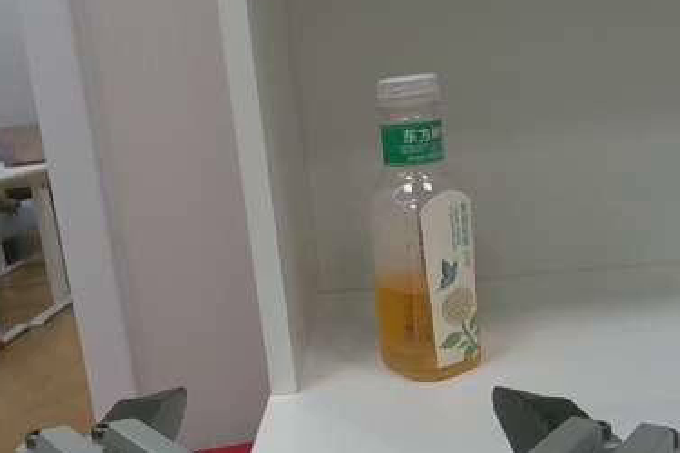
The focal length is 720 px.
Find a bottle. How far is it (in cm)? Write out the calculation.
Location: (421, 216)
Opposite edges: (411, 77), (432, 379)
Span in the image = √((432 − 411)² + (379 − 77)²) = 303 px
Actual span ≈ 20.1 cm
Depth = focal length × actual span ÷ span in the image = 720 × 20.1 ÷ 303 = 47.8 cm
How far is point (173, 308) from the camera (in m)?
0.757
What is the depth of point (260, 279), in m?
0.473
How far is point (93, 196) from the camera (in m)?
0.727
